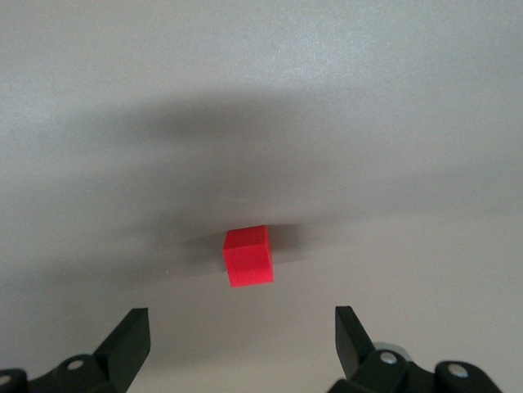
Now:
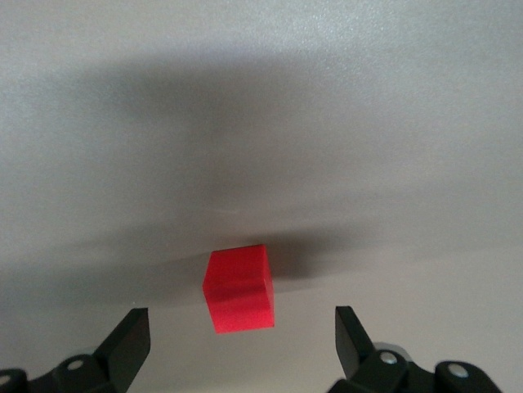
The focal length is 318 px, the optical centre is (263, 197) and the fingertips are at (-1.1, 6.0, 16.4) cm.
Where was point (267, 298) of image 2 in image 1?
[269, 262]
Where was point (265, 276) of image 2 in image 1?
[267, 247]
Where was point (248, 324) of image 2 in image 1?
[254, 280]
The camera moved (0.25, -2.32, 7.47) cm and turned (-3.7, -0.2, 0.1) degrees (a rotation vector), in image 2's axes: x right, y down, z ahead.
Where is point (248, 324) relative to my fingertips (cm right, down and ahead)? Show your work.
Match in image 1: (254, 280)
Lens distortion: small
With the camera's turn undone = (254, 280) rotated by (3.7, 0.2, -0.1) degrees = (255, 258)
Shift in y = 258 - 324 = -66 px
Pixels from centre = 258 - 197 = 61 px
Depth = (focal length · move down - pixels from centre · move ahead) / shift = (318 · (-2.32) - 61 · 7.47) / (-66) = (-737.76 - 455.67) / (-66) = -1193.43 / (-66) = 18.1 cm
Right of the camera = (x - centre x) · depth / focal length = (248 - 263) · 18.1 / 318 = -0.9 cm
Down from the camera = (y - centre y) · depth / focal length = (324 - 197) · 18.1 / 318 = 7.2 cm
Offset = (right, down, depth) - fingertips = (-0.9, 7.2, 18.1) - (-1.1, 6.0, 16.4) = (0.2, 1.2, 1.7) cm
Between the fingers? maybe
